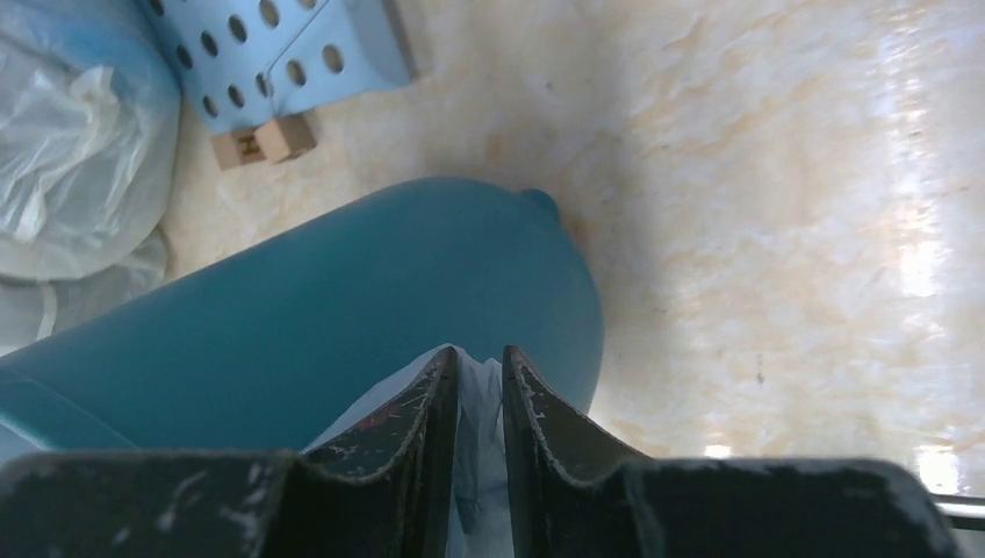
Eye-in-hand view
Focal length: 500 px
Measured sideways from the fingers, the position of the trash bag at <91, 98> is 27 cm to the left.
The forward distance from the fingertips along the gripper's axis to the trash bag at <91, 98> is 24 cm.
